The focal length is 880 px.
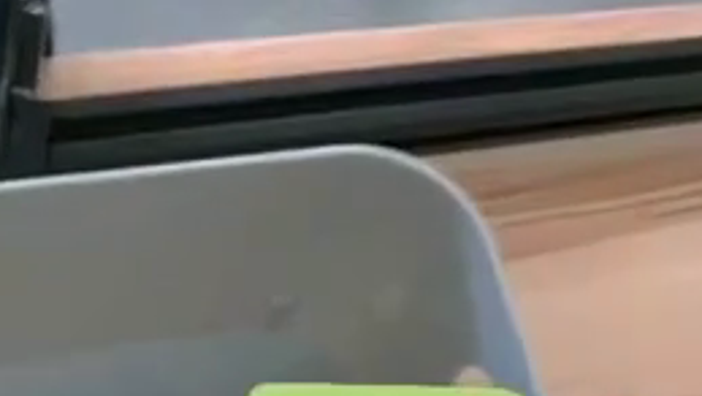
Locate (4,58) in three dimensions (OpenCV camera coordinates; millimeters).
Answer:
(-79, -32, 201)

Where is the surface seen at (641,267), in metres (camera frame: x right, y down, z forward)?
(0.086, 0.021, 0.266)

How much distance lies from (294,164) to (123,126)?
81 mm

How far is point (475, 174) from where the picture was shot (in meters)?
0.265

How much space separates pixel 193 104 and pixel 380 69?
2.20 inches

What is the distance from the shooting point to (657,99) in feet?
0.935

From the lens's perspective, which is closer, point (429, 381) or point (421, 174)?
point (421, 174)

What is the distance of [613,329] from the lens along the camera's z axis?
0.831 ft

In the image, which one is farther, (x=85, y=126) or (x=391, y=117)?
(x=391, y=117)

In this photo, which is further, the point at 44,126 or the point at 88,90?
the point at 88,90

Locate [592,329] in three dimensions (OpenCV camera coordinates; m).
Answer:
(0.068, 0.038, 0.251)

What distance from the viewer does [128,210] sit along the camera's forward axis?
0.157 metres

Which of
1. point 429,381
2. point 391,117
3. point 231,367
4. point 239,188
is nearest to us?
point 239,188

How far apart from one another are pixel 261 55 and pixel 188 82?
2.6 cm

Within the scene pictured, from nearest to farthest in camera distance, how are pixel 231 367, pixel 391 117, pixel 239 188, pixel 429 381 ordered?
pixel 239 188 < pixel 429 381 < pixel 231 367 < pixel 391 117

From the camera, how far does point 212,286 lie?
0.197 metres

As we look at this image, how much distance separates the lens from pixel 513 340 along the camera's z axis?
15.7cm

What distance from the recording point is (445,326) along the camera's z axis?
0.179 metres

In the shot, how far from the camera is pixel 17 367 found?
0.677 feet

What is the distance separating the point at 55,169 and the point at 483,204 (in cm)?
12.1

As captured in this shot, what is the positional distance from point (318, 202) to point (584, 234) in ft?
0.390

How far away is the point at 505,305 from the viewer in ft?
0.517

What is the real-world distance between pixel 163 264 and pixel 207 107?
0.210ft
